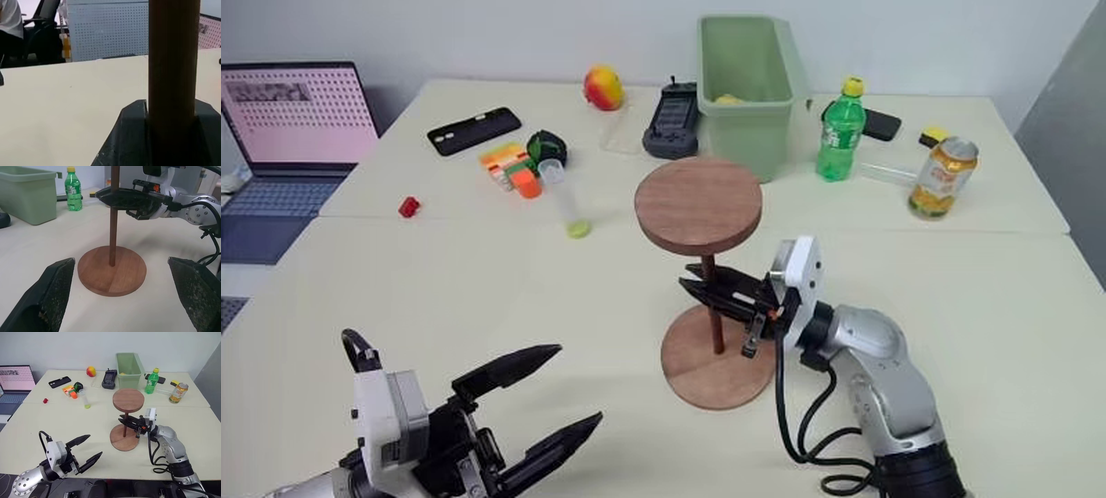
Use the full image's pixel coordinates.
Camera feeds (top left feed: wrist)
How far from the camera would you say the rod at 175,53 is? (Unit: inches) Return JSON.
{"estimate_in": 2.6}
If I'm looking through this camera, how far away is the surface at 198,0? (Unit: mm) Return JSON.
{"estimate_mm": 65}
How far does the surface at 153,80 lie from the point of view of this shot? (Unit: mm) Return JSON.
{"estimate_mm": 71}
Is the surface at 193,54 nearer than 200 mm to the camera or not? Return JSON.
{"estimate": true}
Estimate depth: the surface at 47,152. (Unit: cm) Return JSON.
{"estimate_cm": 35.1}
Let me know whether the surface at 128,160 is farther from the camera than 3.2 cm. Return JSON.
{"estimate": true}
